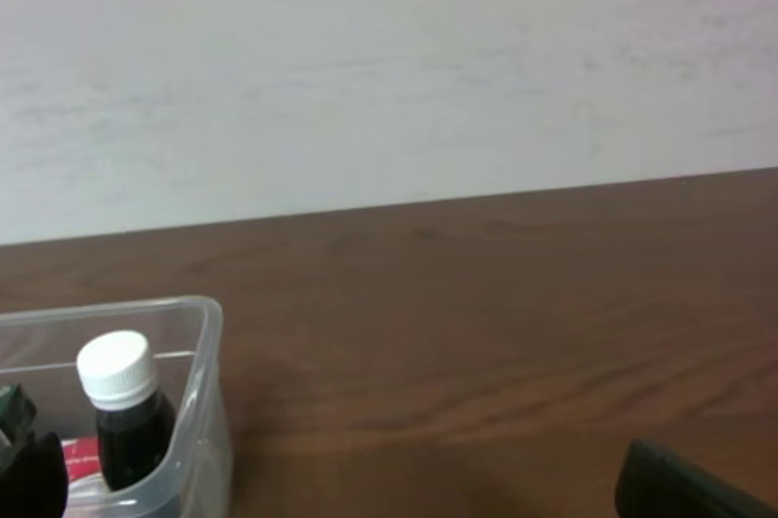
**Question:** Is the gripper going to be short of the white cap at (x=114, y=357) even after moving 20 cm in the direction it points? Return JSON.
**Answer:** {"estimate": false}

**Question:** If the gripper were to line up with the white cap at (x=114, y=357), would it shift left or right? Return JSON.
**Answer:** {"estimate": "left"}

